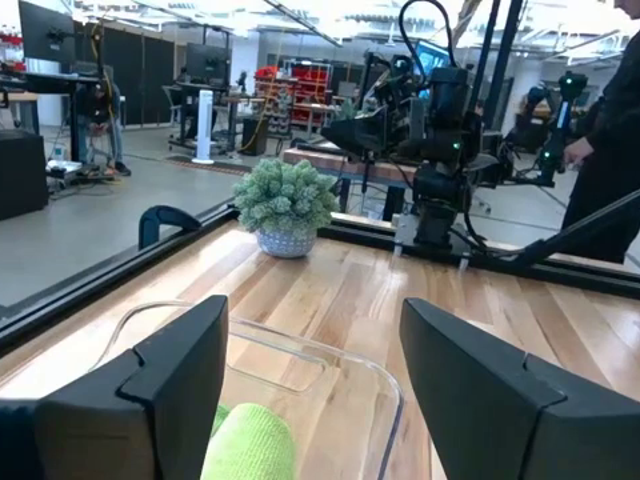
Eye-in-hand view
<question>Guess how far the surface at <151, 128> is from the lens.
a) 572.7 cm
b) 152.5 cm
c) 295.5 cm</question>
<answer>a</answer>
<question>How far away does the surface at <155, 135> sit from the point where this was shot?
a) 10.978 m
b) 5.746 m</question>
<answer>b</answer>
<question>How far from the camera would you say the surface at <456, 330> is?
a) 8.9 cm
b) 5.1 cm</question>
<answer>a</answer>
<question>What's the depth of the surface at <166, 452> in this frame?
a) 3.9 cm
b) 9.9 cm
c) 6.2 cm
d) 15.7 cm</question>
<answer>c</answer>
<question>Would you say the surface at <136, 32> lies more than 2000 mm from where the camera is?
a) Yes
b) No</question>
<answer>a</answer>
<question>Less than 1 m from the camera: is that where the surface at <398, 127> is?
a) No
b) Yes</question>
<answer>b</answer>
